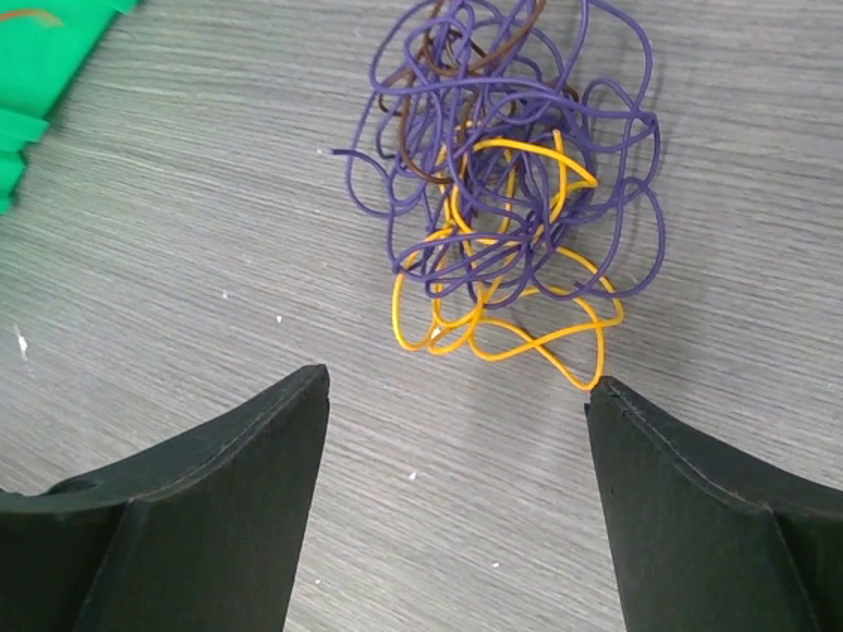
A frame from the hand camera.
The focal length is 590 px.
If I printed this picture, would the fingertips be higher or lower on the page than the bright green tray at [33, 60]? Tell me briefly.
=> The fingertips are lower in the picture.
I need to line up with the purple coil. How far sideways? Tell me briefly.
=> Estimate: 0.5cm right.
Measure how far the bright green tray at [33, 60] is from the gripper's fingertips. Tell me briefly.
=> The fingertips are 28.4cm from the bright green tray at [33, 60].
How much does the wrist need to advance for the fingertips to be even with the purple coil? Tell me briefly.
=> It's 8.6cm.
